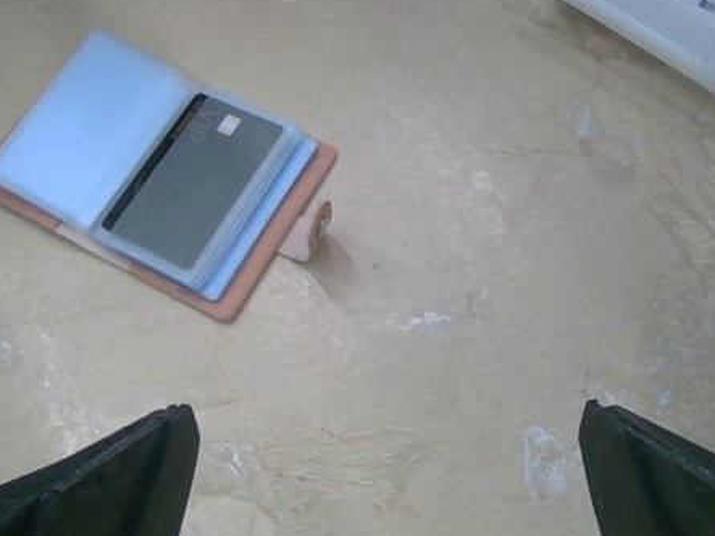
> Compute the norm of the vector from the point at (607, 320) to the point at (541, 163). Give it in cm. A rough figure will do.
Close to 9 centimeters.
> depth from camera for the point at (344, 368)
Give it in cm. A rough figure will do.
The depth is 32 centimeters.
> Determine the distance from the point at (301, 92) to the point at (457, 117). Give it in cm. A rough figure will do.
8 centimeters or so.
> What is the depth value of the point at (100, 107) (cm)? A rough figure will do.
Somewhere near 36 centimeters.
> Depth to the point at (301, 92), please. Give it in cm. A rough figure will do.
Maybe 38 centimeters.
> How far away does the point at (457, 117) sit from the point where this was shot (cm)? A rough figure will do.
Estimated at 36 centimeters.
> So how far away from us is the point at (541, 163) in this picture (cm)? A rough figure will do.
Looks like 35 centimeters.
